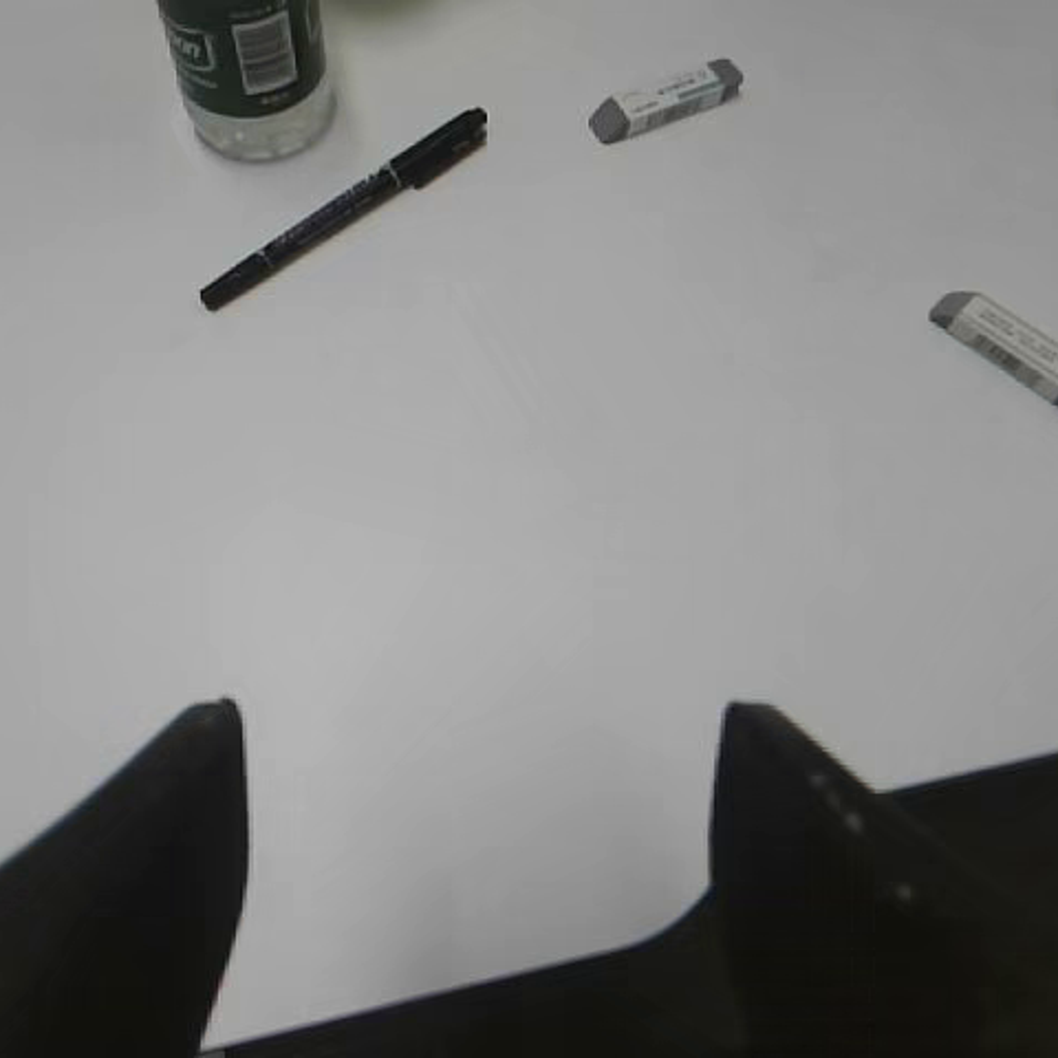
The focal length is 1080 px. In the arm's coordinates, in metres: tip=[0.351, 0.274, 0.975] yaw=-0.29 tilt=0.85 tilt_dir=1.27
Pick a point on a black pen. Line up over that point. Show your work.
Black pen: at (459, 137)
Spot straight below the gripper: (454, 946)
Error right in the picture ≈ -0.001 m
Error up in the picture ≈ 0.302 m
Picture right, in the arm's axes = (cos(yaw), sin(yaw)) = (cos(-0.29), sin(-0.29)) = (0.958, -0.286)
Picture up, in the arm's axes = (-sin(yaw), cos(yaw)) = (0.286, 0.958)
Move = error right * picture right + error up * picture up = -0.001 * (0.958, -0.286) + 0.302 * (0.286, 0.958) = (0.085, 0.290) m
Target = tip + move = (0.351, 0.274) + (0.085, 0.290) = (0.436, 0.564) m
Distance to move = sqrt(0.085^2 + 0.290^2) = 0.302 m
Lined up before moving (within 0.02 m)? 0.302 >= 0.02, so no
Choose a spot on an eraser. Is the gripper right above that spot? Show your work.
Eraser: at (1021, 351)
Spot straight below the gripper: (454, 946)
Error right in the picture ≈ 0.202 m
Error up in the picture ≈ 0.198 m
Picture right, in the arm's axes = (cos(yaw), sin(yaw)) = (cos(-0.29), sin(-0.29)) = (0.958, -0.286)
Picture up, in the arm's axes = (-sin(yaw), cos(yaw)) = (0.286, 0.958)
Move = error right * picture right + error up * picture up = 0.202 * (0.958, -0.286) + 0.198 * (0.286, 0.958) = (0.250, 0.132) m
Target = tip + move = (0.351, 0.274) + (0.250, 0.132) = (0.601, 0.406) m
Distance to move = sqrt(0.250^2 + 0.132^2) = 0.283 m
Lined up (within 0.02 m)? 0.283 >= 0.02, so no
